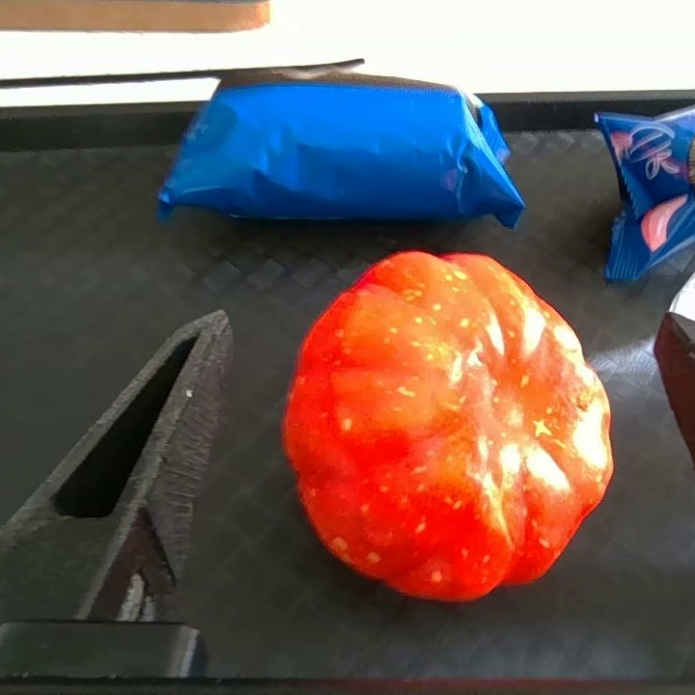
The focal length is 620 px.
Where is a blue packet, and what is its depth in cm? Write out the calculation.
Location: (335, 146)
Edge pixels: (182, 142), (507, 152)
Apparent size = √((507 - 182)² + (152 - 142)²) = 325 px
Real size ≈ 10.9 cm
Distance from the camera = focal length · real size / apparent size = 620 · 10.9 / 325 = 20.8 cm
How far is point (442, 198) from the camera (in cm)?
20.4
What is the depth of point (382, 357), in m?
0.126
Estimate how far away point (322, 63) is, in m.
0.278
